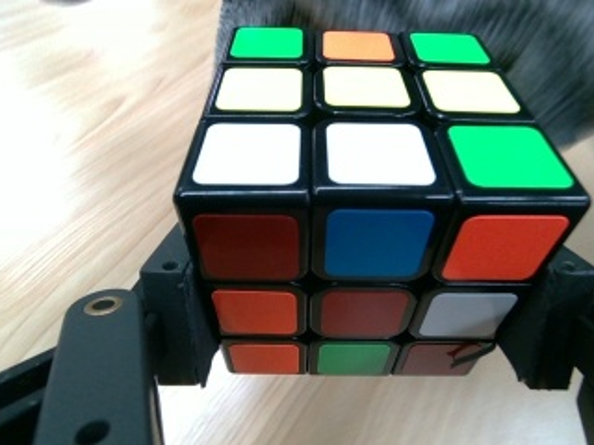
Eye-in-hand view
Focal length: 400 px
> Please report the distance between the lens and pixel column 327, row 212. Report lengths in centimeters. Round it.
6 centimeters
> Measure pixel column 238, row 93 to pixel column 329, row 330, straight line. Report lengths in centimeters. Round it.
5 centimeters
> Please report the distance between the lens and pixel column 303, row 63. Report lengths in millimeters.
88 millimeters
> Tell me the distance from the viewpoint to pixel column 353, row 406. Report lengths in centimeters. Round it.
16 centimeters
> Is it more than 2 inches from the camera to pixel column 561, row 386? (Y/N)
Y
